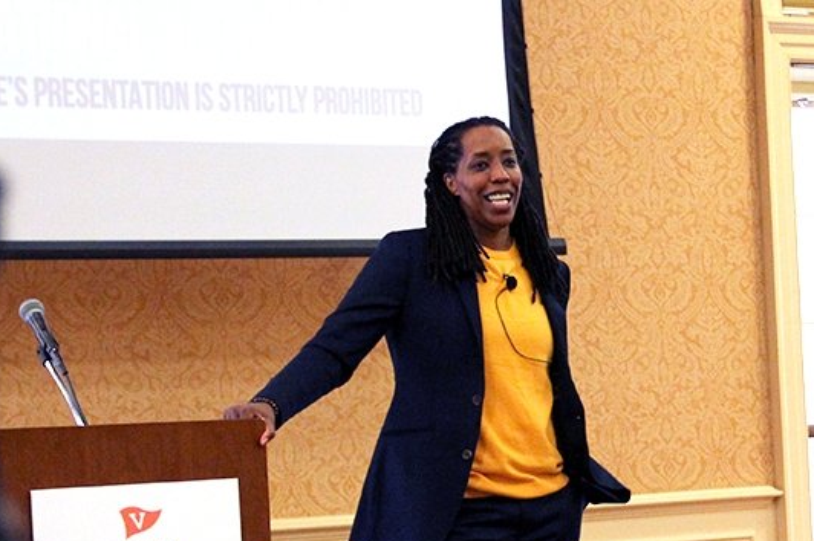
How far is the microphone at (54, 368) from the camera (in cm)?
285.5
